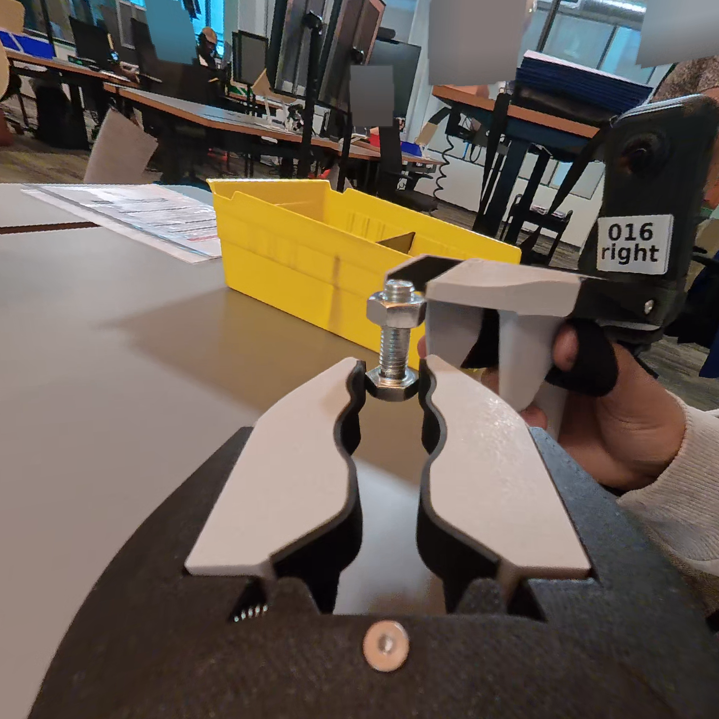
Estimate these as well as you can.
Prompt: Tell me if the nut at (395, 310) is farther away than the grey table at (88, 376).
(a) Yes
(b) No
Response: b

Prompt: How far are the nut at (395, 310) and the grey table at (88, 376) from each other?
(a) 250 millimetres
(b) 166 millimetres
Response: a

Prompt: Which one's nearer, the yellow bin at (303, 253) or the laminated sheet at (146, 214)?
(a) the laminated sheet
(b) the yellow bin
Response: b

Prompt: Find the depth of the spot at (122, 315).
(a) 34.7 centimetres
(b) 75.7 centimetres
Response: a

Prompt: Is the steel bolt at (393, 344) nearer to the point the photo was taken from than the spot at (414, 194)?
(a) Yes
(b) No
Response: a

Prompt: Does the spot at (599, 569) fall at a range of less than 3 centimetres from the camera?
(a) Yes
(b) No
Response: b

